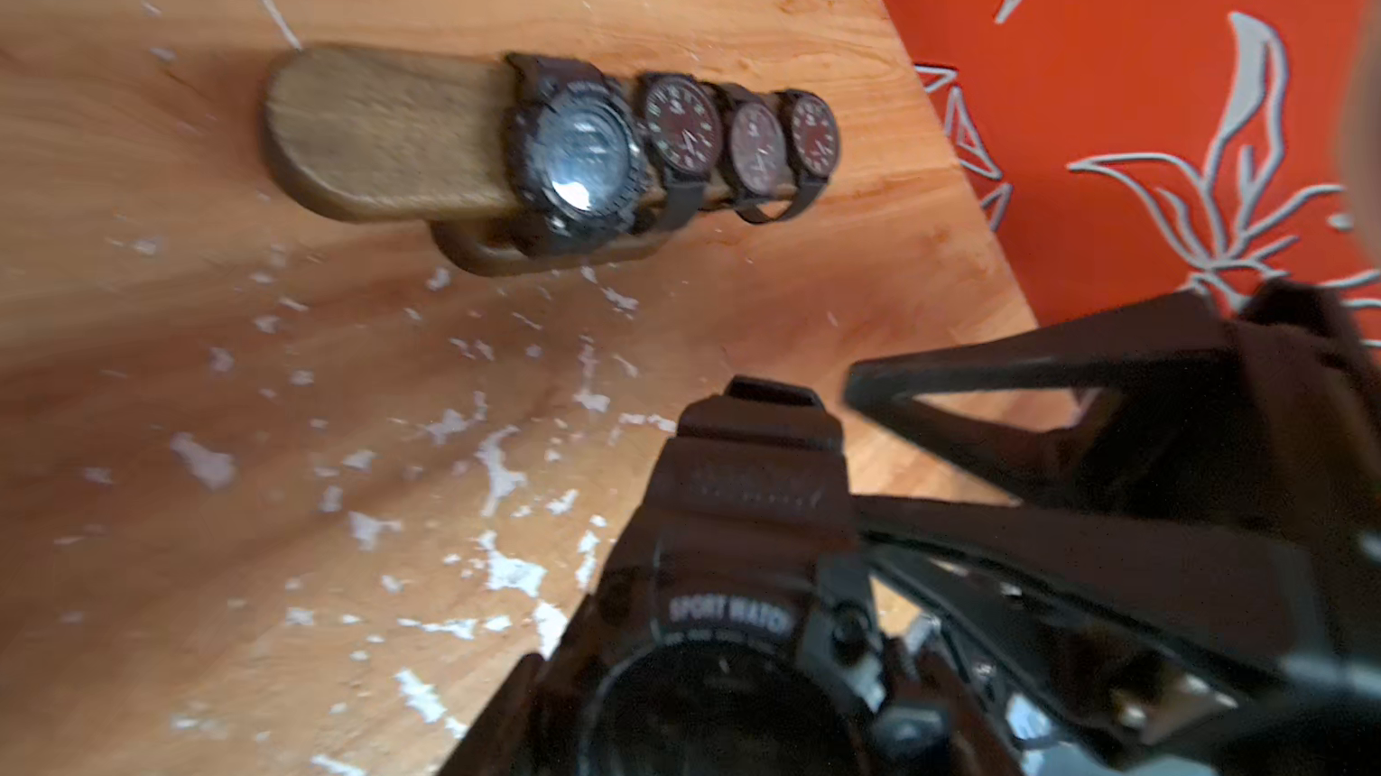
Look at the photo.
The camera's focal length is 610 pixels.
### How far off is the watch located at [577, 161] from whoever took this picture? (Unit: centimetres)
21.6

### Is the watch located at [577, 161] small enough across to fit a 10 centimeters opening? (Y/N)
Y

